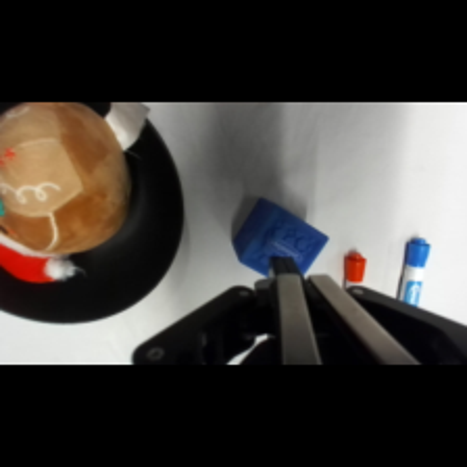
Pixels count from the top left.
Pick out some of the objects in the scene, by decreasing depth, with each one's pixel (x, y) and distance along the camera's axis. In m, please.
blue marker: [418, 253]; 0.268 m
red marker: [355, 263]; 0.264 m
black plate: [132, 263]; 0.228 m
blue cube: [269, 230]; 0.205 m
brown plush toy: [65, 182]; 0.151 m

